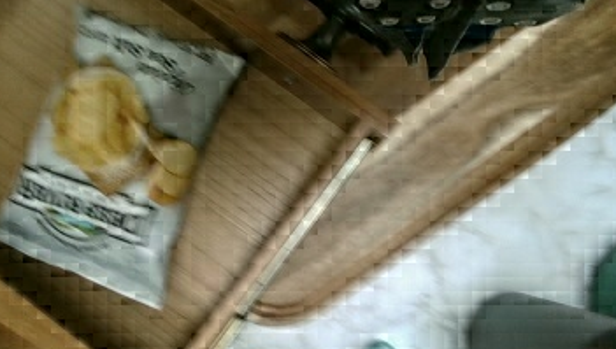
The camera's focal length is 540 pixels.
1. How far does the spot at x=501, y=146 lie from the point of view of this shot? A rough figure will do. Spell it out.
sixteen inches
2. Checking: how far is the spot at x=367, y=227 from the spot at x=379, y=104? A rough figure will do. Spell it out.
four inches
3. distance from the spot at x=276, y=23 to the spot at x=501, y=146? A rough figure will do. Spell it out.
eight inches
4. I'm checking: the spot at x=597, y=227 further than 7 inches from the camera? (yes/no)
yes
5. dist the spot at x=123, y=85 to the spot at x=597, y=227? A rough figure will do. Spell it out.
fourteen inches
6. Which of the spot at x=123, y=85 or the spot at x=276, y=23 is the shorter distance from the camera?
the spot at x=123, y=85
